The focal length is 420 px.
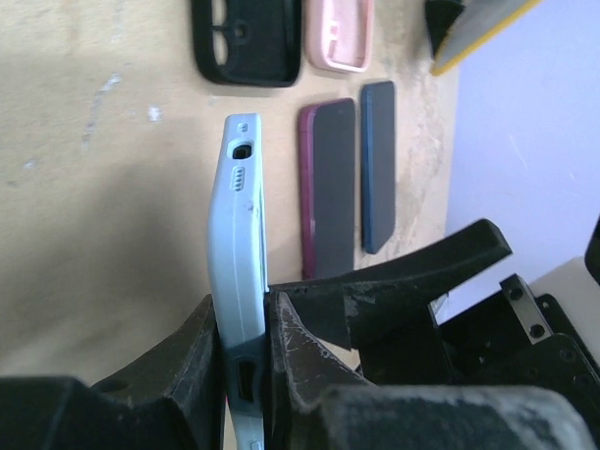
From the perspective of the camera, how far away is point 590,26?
616 millimetres

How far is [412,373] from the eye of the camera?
0.200 meters

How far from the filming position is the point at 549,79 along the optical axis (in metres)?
0.649

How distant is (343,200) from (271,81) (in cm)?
12.0

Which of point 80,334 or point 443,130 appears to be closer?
point 80,334

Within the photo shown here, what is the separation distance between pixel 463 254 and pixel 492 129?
22.59 inches

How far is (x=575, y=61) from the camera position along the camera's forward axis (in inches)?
24.82

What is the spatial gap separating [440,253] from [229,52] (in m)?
0.137

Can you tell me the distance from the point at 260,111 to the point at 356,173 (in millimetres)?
144

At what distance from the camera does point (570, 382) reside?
0.511 feet

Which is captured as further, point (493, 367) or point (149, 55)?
point (493, 367)

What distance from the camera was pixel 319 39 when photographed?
0.826ft

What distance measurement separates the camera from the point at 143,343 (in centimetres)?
17.0

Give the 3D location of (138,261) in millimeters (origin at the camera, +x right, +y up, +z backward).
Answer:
(-64, -15, -163)

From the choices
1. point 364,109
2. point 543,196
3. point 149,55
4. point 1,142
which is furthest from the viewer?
point 543,196

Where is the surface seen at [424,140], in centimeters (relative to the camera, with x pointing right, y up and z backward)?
(15.3, 10.4, -53.5)

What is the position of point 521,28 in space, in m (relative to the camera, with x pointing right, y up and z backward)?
(0.331, 0.295, -0.654)

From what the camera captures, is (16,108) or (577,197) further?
(577,197)

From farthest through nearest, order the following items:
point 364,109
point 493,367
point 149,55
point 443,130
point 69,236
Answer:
point 443,130
point 364,109
point 493,367
point 149,55
point 69,236

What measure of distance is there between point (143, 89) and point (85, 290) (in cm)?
7.7

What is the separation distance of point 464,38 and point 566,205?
1.267 feet

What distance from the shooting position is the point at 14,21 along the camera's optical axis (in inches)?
4.49

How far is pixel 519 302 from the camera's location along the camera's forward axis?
19.1cm
